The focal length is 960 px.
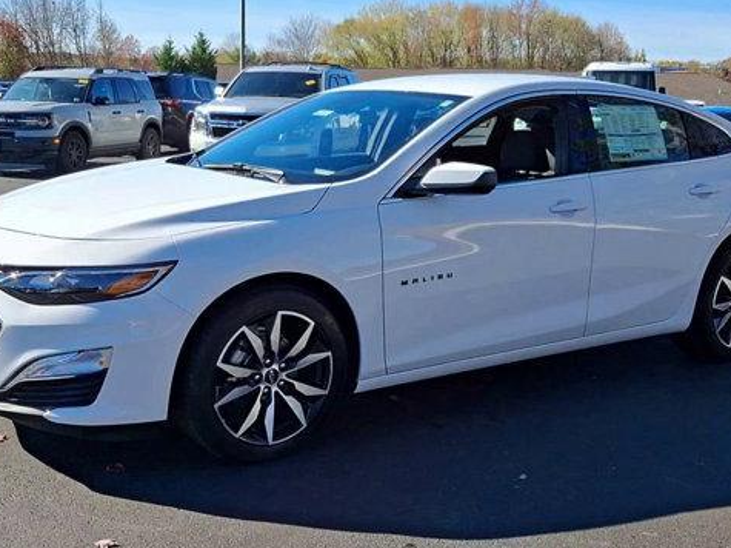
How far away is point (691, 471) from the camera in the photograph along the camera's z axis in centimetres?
438

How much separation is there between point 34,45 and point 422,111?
57.1m

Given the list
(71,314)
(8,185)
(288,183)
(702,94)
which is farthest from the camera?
(702,94)

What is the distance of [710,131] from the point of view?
5821 millimetres

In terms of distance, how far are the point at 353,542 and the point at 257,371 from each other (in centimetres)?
91

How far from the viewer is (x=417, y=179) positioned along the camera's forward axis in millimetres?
4561

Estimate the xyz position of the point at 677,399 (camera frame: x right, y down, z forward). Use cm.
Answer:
(175, 70, 537)

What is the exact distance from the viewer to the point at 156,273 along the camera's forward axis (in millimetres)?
3879

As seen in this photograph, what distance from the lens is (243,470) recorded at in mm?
4254

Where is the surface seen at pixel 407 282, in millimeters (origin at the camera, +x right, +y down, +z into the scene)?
(192, 39, 4460)

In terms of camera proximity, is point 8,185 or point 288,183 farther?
point 8,185

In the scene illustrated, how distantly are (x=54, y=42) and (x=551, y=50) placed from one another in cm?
3740

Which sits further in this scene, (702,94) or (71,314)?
(702,94)

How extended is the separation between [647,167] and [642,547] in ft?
8.01

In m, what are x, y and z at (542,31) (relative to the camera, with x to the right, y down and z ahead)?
(13.89, -19.03, 75.53)

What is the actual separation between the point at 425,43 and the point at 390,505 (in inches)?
2997

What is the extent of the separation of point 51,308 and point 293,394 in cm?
113

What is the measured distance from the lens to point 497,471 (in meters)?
4.32

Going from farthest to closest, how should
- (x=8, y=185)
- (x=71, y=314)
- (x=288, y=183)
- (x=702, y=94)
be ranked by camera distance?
1. (x=702, y=94)
2. (x=8, y=185)
3. (x=288, y=183)
4. (x=71, y=314)

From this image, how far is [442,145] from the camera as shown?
4.69 m

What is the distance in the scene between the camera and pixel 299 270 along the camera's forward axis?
4162 millimetres

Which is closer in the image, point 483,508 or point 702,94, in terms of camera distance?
point 483,508

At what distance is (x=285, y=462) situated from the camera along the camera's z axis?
4.34 meters
